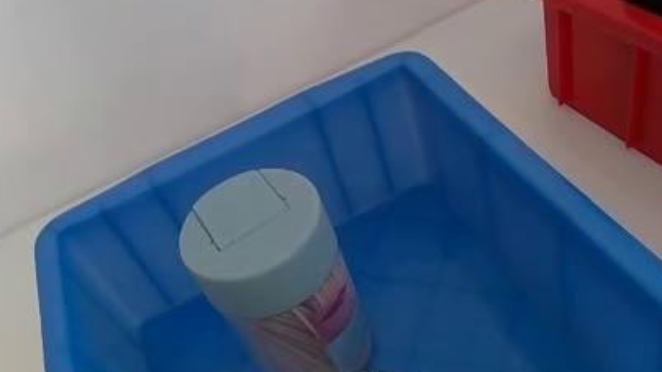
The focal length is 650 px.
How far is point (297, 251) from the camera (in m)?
0.193
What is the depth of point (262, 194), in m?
0.211
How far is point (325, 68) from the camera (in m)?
0.407
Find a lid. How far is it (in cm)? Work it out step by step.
Pixel: (256, 241)
Opposite edges: (194, 275), (323, 211)
Span in the image = √((323 - 194)² + (275 - 211)²) = 144 px
Physical span ≈ 4.4 cm
Depth = focal length × physical span / span in the image = 650 × 4.4 / 144 = 19.9 cm
